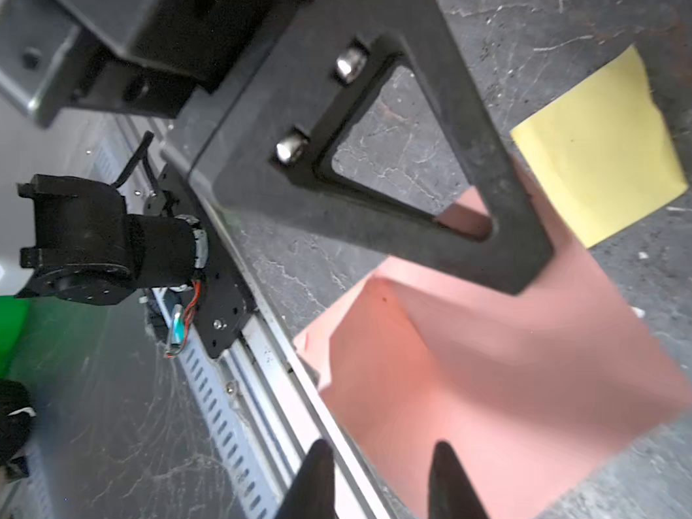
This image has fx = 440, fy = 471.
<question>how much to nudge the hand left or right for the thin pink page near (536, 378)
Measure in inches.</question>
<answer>right: 1.5</answer>
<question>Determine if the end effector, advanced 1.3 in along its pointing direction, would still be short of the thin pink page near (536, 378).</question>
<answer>No.</answer>
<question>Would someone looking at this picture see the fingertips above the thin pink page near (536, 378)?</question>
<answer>No.</answer>
